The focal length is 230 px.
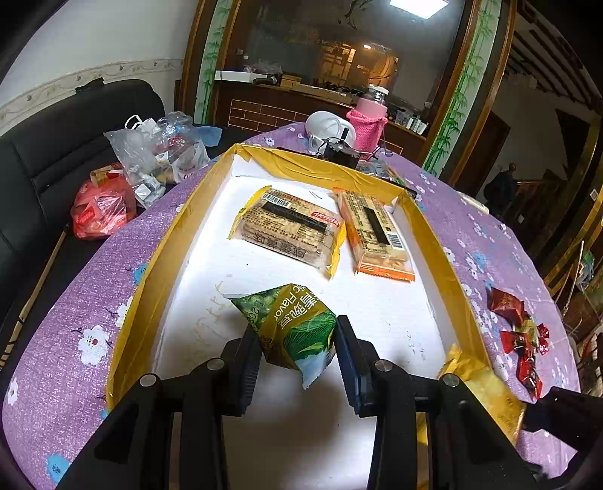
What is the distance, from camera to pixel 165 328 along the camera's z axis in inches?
4.89

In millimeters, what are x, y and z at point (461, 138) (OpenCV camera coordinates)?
(985, -727, 987)

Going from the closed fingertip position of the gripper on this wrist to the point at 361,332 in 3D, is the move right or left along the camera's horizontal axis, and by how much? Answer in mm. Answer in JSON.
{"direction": "right", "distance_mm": 48}

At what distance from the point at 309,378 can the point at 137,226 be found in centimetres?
18.5

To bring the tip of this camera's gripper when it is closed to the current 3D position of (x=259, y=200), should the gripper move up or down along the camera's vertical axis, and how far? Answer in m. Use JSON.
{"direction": "up", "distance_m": 0.090}

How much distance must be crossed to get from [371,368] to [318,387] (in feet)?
0.207

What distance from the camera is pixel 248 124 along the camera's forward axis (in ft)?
3.635

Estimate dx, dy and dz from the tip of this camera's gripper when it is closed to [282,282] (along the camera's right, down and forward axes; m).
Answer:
(-0.011, -0.017, 0.045)

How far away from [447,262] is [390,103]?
1.282 meters

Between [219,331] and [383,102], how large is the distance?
53.1 cm

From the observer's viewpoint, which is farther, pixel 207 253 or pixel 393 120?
pixel 393 120

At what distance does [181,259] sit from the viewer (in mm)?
150

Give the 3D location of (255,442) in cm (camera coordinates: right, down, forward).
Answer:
(-2.2, 9.8, 9.4)

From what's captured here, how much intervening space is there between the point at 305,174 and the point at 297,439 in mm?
266

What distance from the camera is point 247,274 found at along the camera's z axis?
0.172 meters

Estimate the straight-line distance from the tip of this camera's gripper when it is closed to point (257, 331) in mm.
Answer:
35

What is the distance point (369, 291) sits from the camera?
7.61 inches

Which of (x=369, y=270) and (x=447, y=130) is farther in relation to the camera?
(x=447, y=130)

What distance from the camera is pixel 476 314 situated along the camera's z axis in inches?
8.38

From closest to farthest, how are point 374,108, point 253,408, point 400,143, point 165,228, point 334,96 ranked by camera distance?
point 253,408, point 165,228, point 374,108, point 334,96, point 400,143

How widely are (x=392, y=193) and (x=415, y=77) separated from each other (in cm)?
124.9

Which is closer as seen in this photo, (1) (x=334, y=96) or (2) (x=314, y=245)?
(2) (x=314, y=245)

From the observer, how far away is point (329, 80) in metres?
1.044

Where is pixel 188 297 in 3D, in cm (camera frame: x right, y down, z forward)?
(-7.5, 2.6, 14.5)

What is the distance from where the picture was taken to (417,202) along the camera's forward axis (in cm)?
39.6

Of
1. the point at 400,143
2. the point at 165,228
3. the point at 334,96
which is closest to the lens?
the point at 165,228

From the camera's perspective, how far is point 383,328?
6.68 inches
